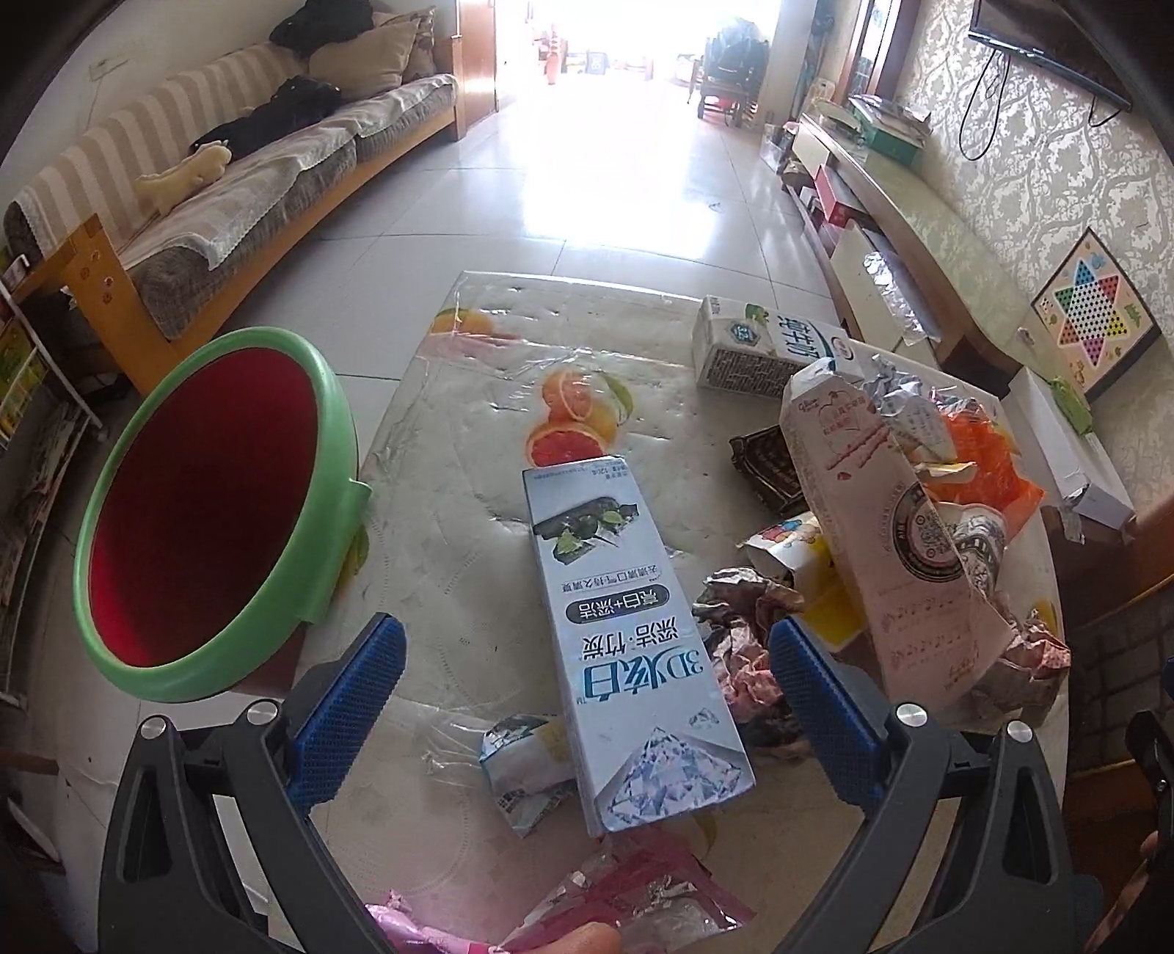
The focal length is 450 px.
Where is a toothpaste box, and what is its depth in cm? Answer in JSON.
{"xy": [632, 646], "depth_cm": 14.0}
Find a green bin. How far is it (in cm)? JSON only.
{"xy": [212, 507], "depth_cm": 30.1}
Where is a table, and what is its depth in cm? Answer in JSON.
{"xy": [469, 382], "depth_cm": 26.4}
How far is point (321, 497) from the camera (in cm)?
18.6
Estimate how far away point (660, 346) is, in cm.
29.2
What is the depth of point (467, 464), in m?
0.237
